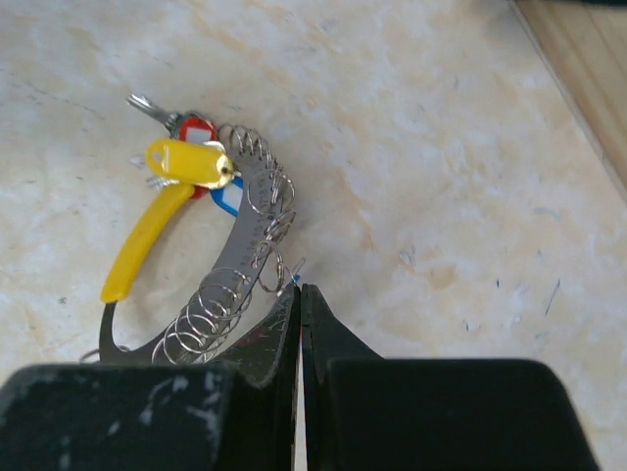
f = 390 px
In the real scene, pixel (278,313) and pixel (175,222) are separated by 5.4 inches, point to point.
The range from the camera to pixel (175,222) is 8.8 inches.
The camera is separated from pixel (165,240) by 8.8 inches.
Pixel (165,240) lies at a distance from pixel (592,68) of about 10.9 inches.
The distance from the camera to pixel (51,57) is 8.8 inches.
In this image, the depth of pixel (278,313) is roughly 4.3 inches.
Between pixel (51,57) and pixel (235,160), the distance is 5.1 inches.
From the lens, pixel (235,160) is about 8.1 inches away.
